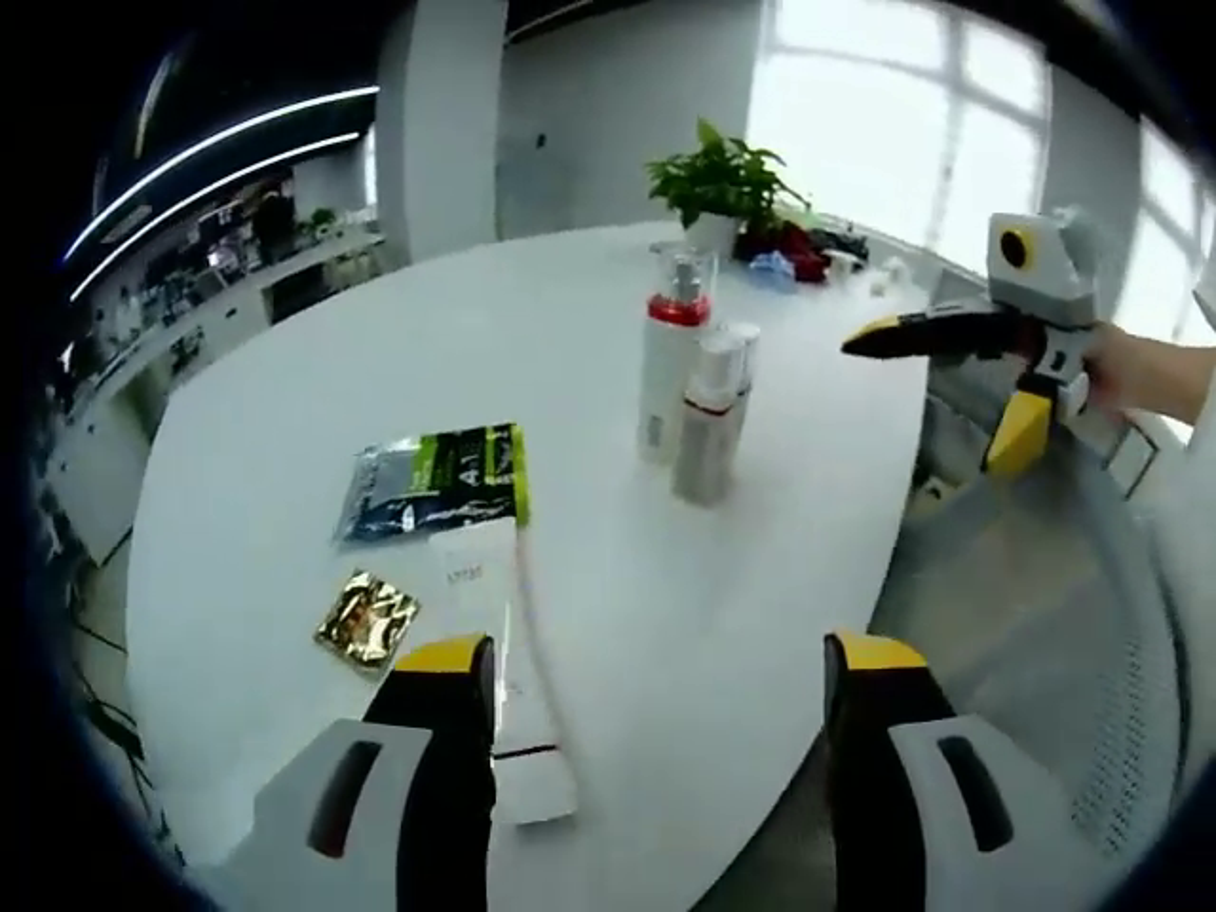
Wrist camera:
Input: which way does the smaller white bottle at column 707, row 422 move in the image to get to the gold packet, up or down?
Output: Down.
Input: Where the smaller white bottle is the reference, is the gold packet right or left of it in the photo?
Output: Left.
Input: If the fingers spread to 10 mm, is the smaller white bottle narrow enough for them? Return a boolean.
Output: False
